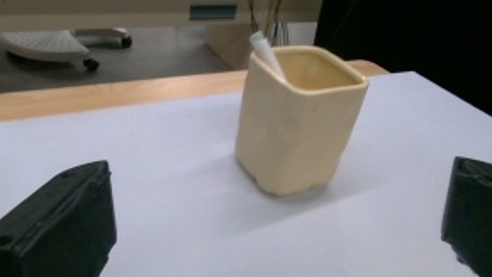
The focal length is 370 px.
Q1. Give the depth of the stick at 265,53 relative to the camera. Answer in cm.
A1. 30.2 centimeters

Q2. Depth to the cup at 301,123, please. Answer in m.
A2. 0.277 meters

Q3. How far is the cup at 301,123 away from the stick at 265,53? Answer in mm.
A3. 69 millimeters

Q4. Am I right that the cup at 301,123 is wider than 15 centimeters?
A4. No

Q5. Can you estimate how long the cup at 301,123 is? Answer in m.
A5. 0.137 meters

